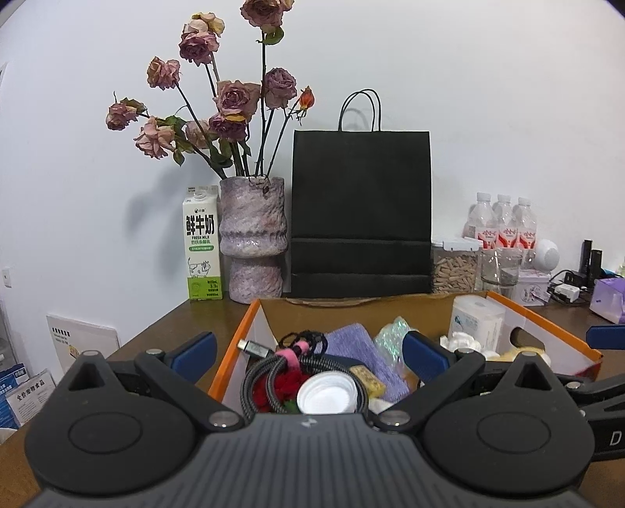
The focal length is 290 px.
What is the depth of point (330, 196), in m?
0.510
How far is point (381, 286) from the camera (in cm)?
51.8
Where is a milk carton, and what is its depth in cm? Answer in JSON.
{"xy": [202, 245], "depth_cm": 55.7}
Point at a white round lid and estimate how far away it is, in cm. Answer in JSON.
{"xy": [325, 396], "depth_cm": 18.2}
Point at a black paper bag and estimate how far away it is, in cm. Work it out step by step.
Location: (361, 213)
Edge pixels: (292, 193), (431, 193)
Size in the image = 431 − 292 = 139 px
Real size ≈ 24.9 cm
Depth = focal length × real size / size in the image = 290 × 24.9 / 139 = 51.9 cm
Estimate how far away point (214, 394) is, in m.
0.163
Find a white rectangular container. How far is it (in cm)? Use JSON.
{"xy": [477, 320], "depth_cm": 26.1}
